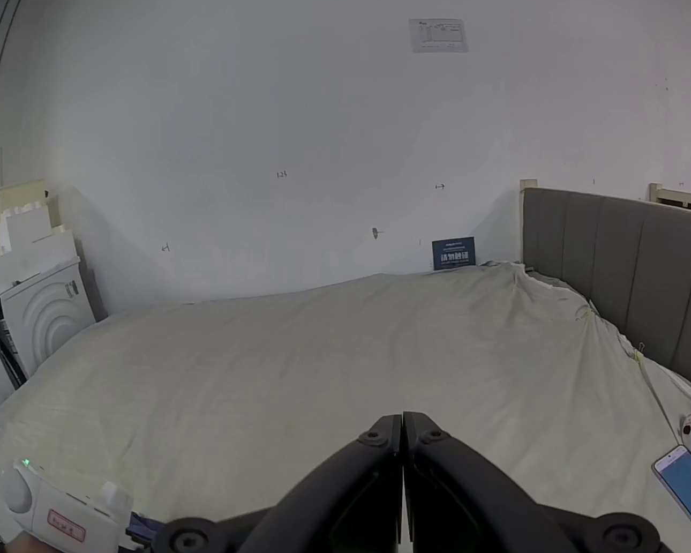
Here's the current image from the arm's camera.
how far is the surface at (501, 249) from the surface at (578, 179) in real life
20 in
Please give distance of the surface at (511, 374) from the surface at (456, 457).
20 in
Identify the one closer to the camera: the surface at (511, 374) or the surface at (456, 457).
The surface at (456, 457) is closer to the camera.
The surface at (586, 501) is how far from the surface at (545, 47)?
It's about 60 in.
Which has more distance from the camera: the surface at (578, 179) or the surface at (348, 464)?
The surface at (578, 179) is more distant.
Is the surface at (586, 501) or the surface at (545, 47) the nearer one?
It's the surface at (586, 501).
